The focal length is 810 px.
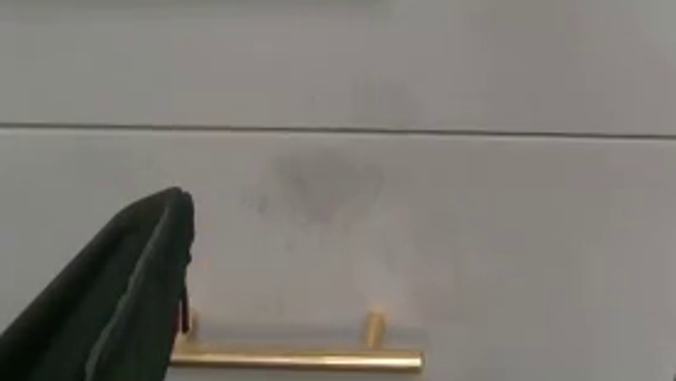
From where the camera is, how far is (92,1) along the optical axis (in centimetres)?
28.6

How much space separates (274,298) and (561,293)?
0.135 m

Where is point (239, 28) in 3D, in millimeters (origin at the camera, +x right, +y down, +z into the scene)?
(-32, -55, 285)

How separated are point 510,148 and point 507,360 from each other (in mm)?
141

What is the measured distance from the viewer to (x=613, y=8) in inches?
10.22

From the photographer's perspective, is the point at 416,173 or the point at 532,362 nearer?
the point at 416,173

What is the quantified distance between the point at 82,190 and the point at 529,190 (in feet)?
0.606

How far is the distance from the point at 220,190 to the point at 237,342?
0.348 ft

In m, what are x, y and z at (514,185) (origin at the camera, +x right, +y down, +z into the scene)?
(0.071, -0.002, 0.318)

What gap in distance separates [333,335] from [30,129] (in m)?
0.165

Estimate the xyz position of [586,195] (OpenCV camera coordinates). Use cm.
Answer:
(10.1, 0.2, 31.7)

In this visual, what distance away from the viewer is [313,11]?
0.276 metres

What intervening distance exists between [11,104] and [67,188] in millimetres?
43

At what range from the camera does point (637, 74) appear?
0.276 metres

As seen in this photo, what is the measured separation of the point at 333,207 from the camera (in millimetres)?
339

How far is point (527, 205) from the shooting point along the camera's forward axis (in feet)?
1.064

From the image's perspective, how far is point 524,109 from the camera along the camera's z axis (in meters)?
0.292

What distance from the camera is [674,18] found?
25.9cm

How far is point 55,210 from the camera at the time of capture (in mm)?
360
